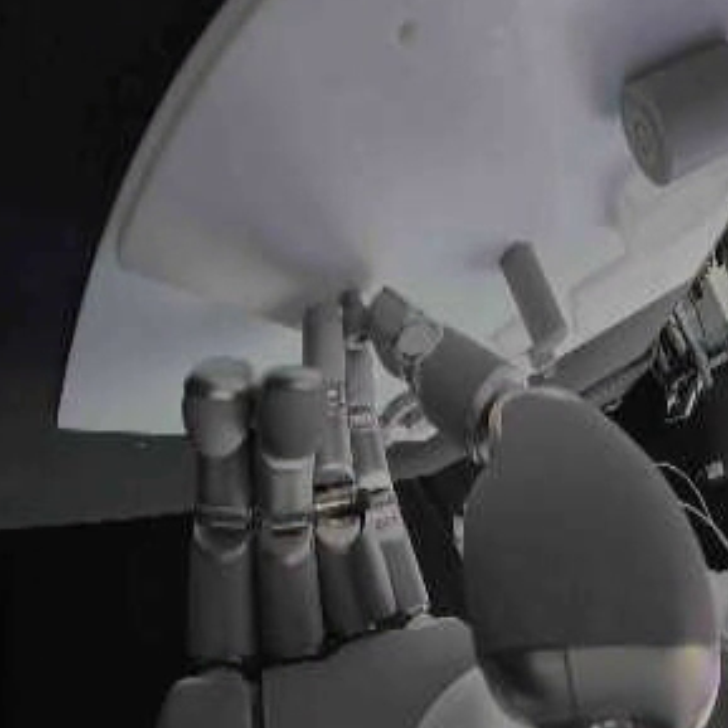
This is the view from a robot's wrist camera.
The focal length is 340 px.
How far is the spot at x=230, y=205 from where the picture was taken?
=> About 8.8 cm
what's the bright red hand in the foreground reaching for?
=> the hand is grey, not red
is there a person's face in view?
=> no, no face visible
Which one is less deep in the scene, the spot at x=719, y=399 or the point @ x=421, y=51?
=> The point @ x=421, y=51
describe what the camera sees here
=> A grey robotic hand with jointed fingers reaches toward a large pale surface with a couple of cylinders on it, against a dark background with some machinery and cables at the right.
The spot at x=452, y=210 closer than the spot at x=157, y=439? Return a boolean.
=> True
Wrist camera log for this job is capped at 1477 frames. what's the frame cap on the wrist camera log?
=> It's capped at 1477 frames.
